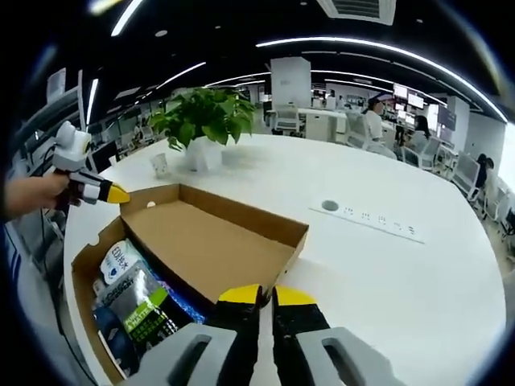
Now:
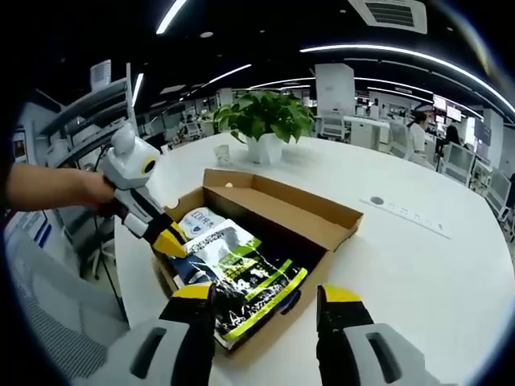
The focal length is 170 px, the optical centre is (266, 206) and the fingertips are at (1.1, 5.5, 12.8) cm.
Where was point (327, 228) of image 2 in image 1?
[267, 250]
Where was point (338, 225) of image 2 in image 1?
[280, 243]
